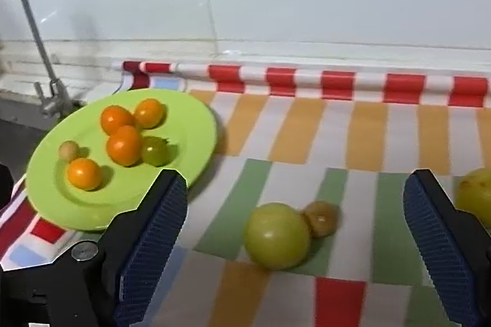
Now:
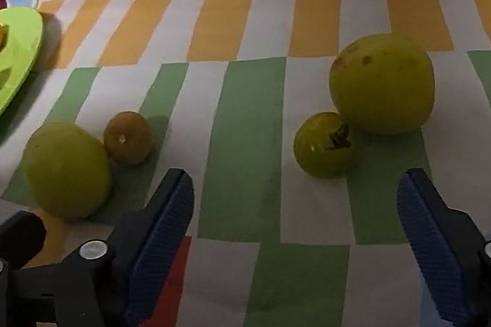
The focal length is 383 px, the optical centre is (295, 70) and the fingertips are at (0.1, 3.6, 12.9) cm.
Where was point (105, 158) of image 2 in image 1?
[307, 230]
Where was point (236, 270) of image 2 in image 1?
[396, 301]
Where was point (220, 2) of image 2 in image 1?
[362, 124]
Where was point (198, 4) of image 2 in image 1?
[345, 124]
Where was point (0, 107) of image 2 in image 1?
[189, 179]
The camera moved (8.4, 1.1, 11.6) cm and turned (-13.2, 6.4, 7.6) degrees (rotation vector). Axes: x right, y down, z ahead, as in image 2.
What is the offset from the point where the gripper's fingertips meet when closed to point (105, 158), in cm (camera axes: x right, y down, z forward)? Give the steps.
In image 1: (307, 230)
Lens distortion: too large to triangulate
Depth ~ 16.7 cm
Right of the camera ~ -9.3 cm
Down from the camera ~ 4.3 cm
Offset = (right, down, depth) - fingertips = (-9.3, 4.3, 16.7) - (0.1, 3.6, 12.9) = (-9.4, 0.7, 3.8) cm
Between the fingers? no
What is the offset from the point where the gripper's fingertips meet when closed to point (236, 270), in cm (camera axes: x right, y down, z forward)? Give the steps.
In image 1: (396, 301)
Lens distortion: too large to triangulate
Depth ~ 14.4 cm
Right of the camera ~ -2.5 cm
Down from the camera ~ 8.4 cm
Offset = (right, down, depth) - fingertips = (-2.5, 8.4, 14.4) - (0.1, 3.6, 12.9) = (-2.6, 4.8, 1.5) cm
Between the fingers? no
